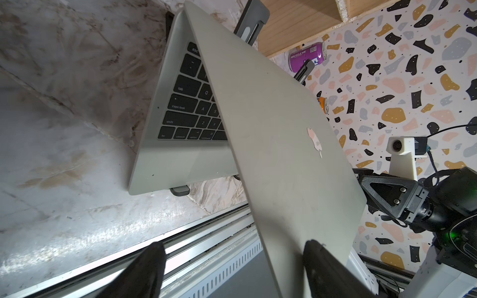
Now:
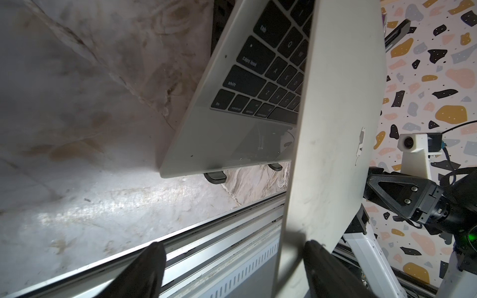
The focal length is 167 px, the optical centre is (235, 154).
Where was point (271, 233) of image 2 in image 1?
[246, 237]
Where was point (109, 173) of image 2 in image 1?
[86, 196]
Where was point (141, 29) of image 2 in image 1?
[107, 87]
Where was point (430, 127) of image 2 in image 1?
[379, 127]
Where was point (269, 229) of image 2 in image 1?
[243, 234]
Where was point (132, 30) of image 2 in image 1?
[100, 89]
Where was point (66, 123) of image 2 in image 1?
[51, 161]
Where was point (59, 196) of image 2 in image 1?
[47, 216]
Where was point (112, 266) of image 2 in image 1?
[91, 272]
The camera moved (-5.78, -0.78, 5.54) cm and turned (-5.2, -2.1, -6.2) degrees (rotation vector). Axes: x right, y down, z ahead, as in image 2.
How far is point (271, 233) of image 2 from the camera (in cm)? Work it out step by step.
Same point in image 1: (246, 237)
Lens distortion: small, but non-square pixels can throw off triangulation
Estimated depth ~ 38.2 cm
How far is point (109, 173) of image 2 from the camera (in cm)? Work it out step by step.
Same point in image 1: (86, 196)
Lens distortion: small
With the camera's turn undone = (86, 196) rotated by (5.2, 2.1, 6.2) degrees = (96, 164)
Disparity in x = 96 - 109 = -13 px
Pixels from centre = 96 - 235 = -139 px
Depth = (focal length * move right - pixels from centre * move ahead) / disparity = (167 * (-5.78) - (-139) * 5.54) / (-13) = (-965.26 - (-770.06)) / (-13) = -195.2 / (-13) = 15.0 cm
